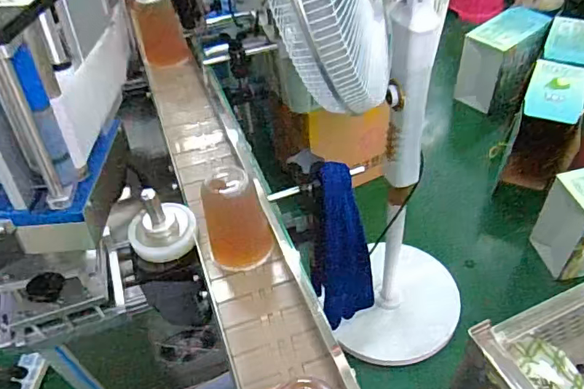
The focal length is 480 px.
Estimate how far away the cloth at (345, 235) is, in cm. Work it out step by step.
Edges: (328, 162), (350, 318)
Actual size ≈ 25.3 cm
Size in pixels = √((350 - 328)² + (318 - 162)²) = 158 px
Distance = focal length × actual size / size in pixels = 480 × 25.3 / 158 = 76.9 cm
